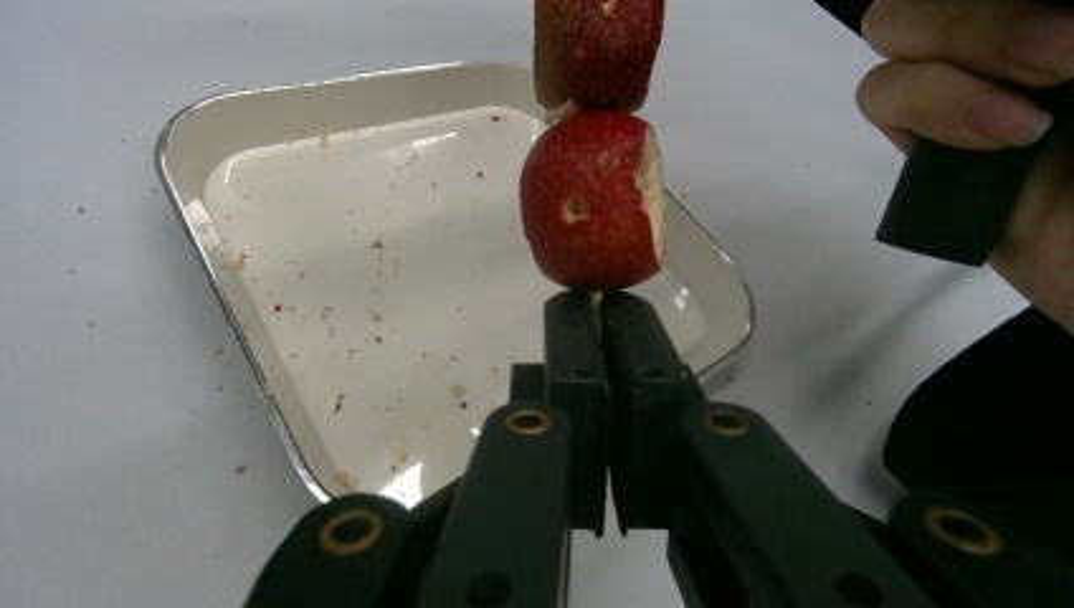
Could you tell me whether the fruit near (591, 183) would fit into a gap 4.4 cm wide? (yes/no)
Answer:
yes
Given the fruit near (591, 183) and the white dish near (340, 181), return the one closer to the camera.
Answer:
the fruit
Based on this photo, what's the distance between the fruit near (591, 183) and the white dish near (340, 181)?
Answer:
4.9 in
